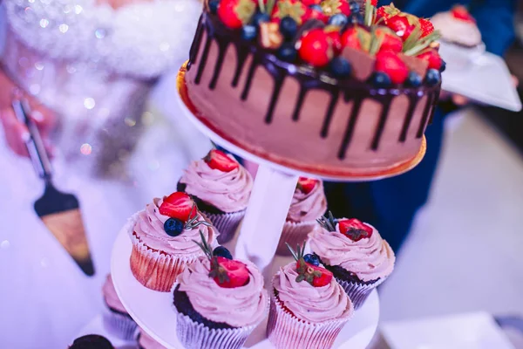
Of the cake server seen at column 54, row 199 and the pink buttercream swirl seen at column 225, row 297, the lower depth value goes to the pink buttercream swirl.
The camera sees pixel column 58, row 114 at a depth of 90cm.
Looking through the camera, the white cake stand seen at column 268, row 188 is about 63cm away.
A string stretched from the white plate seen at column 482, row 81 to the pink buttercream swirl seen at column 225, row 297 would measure 65cm.
